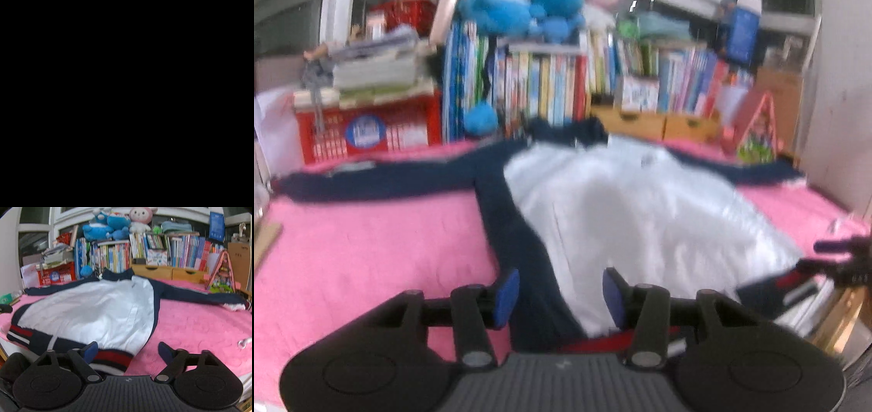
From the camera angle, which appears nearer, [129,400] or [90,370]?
[129,400]

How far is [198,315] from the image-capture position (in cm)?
28.6

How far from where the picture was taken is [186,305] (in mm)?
343

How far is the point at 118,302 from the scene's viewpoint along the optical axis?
324 millimetres

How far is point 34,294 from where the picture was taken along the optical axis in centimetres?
51.9

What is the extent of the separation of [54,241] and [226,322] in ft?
3.283

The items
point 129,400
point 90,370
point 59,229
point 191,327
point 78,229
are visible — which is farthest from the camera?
point 59,229

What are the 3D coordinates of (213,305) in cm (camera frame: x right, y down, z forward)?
(31.3, -3.7, 34.9)

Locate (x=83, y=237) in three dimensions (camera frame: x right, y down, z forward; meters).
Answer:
(-0.307, -0.537, 0.632)

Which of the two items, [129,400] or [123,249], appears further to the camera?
[123,249]

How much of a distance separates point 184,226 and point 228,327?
2.286 feet

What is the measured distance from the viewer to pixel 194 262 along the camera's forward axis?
0.598 metres

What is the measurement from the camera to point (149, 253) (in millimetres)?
603

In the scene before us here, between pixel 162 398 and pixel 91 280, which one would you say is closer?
pixel 162 398

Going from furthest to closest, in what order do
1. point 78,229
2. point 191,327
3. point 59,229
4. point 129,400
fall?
point 59,229
point 78,229
point 191,327
point 129,400

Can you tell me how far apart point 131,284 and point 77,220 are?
80.4 cm

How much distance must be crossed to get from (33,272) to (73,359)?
97.4cm

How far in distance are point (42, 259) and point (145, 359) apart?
0.960 meters

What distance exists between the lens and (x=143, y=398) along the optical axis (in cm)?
4.1

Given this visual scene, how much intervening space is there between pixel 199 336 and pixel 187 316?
0.084 metres

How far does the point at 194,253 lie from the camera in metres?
0.570

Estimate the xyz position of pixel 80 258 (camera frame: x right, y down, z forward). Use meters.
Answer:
(-0.311, -0.369, 0.649)

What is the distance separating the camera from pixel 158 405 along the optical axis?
0.121 ft
